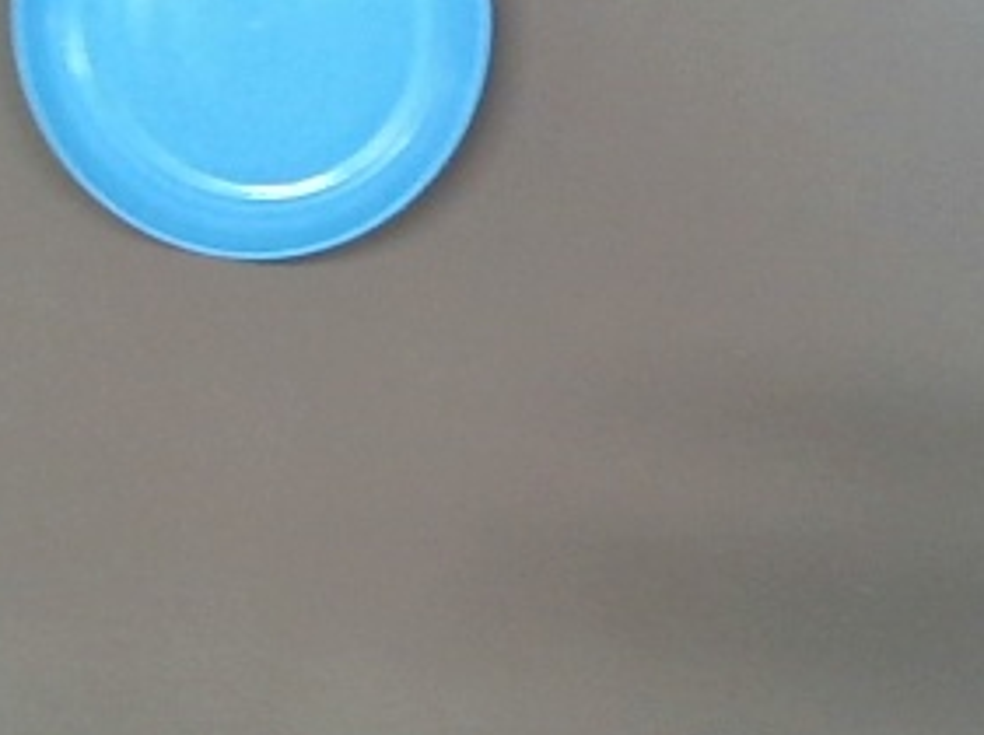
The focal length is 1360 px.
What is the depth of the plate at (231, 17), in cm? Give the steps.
Physical size: about 20.1 cm
Opposite edges: (12, 17), (492, 17)
Size in pixels = 492 - 12 = 480 px
Distance from the camera = focal length * physical size / size in pixels = 1360 * 20.1 / 480 = 57.0 cm
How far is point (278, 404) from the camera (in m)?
0.62
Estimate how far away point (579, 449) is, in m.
0.62
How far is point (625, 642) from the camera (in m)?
0.64
